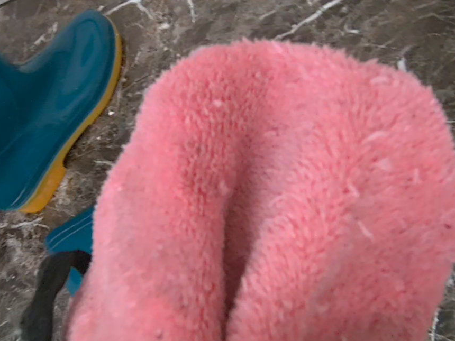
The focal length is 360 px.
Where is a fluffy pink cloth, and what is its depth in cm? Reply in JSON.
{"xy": [282, 218], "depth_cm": 8.1}
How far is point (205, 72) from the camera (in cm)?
8.8
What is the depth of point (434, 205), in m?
0.09
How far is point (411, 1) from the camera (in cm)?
32.6
